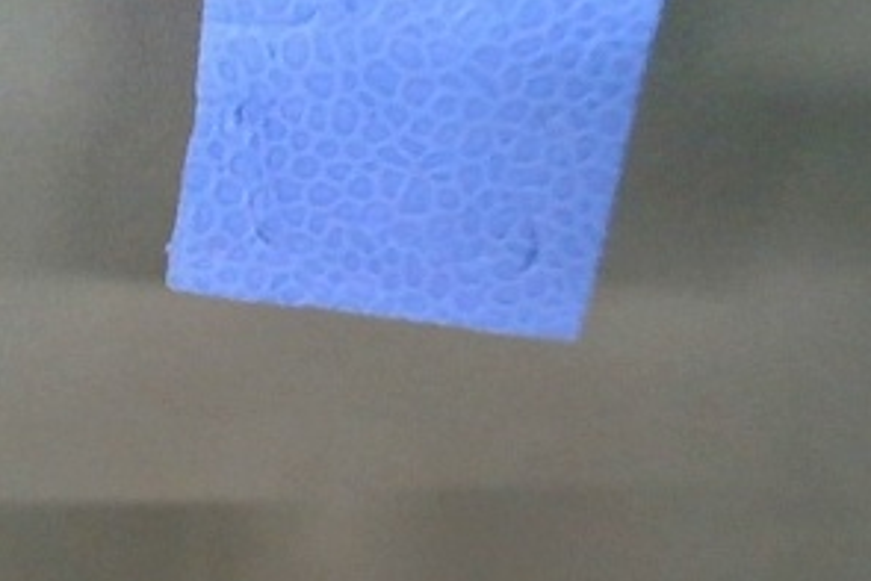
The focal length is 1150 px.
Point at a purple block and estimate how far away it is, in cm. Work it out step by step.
Location: (429, 13)
Edges: (201, 48), (629, 122)
Apparent size = √((629 − 201)² + (122 − 48)²) = 434 px
Real size ≈ 5.5 cm
Distance from the camera = focal length × real size / apparent size = 1150 × 5.5 / 434 = 14.6 cm
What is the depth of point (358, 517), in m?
0.239
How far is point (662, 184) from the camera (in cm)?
21.3
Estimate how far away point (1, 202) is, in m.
0.209
